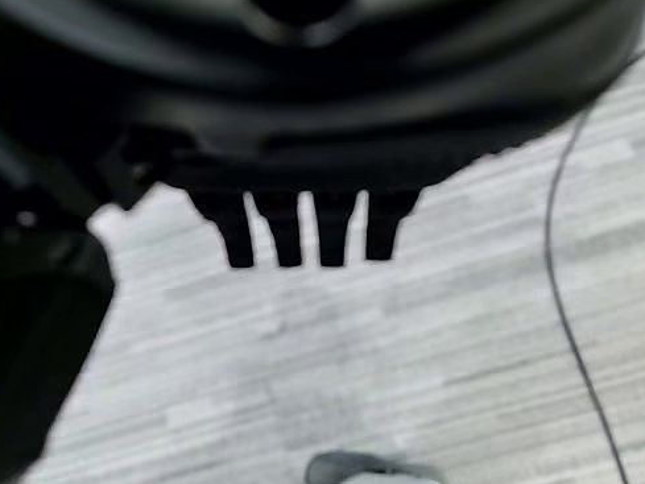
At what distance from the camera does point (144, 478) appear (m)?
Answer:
0.576m
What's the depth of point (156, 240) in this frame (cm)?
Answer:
68.7cm
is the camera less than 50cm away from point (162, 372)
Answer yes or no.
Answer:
no
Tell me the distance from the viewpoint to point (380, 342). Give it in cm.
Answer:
60.0cm
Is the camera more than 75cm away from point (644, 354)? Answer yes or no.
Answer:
no
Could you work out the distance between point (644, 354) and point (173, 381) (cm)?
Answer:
70.7cm
